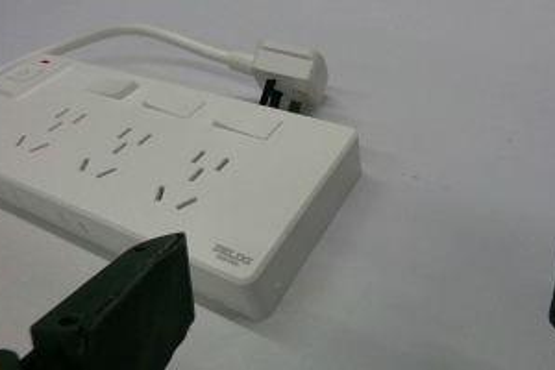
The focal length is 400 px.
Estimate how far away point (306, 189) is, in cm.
15.2
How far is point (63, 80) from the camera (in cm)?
22.0
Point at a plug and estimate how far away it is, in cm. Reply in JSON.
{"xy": [287, 67], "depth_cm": 19.8}
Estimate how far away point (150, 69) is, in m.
0.270
